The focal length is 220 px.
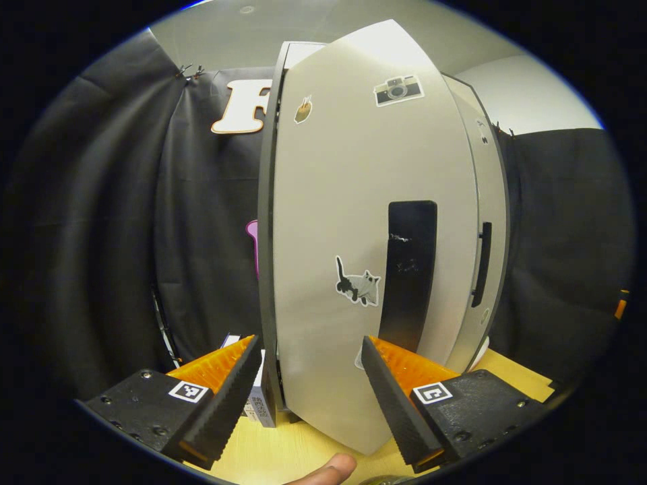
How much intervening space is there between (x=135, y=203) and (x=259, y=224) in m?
0.471

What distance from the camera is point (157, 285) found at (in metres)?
0.522

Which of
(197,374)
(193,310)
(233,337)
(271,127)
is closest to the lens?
(197,374)

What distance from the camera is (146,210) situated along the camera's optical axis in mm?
477

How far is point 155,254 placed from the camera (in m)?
0.520

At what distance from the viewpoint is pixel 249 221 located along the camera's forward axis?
63.8cm

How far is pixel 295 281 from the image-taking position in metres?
0.260

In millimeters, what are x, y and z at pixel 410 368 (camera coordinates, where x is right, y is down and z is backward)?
(47, 75, -89)

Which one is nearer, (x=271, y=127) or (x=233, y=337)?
(x=271, y=127)

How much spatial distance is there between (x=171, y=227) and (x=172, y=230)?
0.035 ft

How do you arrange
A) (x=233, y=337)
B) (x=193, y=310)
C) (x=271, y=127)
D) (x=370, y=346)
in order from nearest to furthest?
(x=370, y=346) < (x=271, y=127) < (x=233, y=337) < (x=193, y=310)

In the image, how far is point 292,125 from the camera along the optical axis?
0.248 m

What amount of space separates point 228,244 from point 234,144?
1.215 ft

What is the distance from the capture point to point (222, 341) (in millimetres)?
632

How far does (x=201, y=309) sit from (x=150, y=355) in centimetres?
26.9

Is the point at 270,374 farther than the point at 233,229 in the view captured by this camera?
No

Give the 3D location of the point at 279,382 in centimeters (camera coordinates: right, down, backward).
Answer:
(-8.1, 30.4, -32.3)

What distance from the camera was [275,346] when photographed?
314 millimetres

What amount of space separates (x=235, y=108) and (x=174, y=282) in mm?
687

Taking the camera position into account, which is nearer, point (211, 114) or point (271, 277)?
point (271, 277)

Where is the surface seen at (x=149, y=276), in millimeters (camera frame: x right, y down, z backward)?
(-525, 115, -487)

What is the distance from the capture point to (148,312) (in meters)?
0.457

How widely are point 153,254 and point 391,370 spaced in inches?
27.74
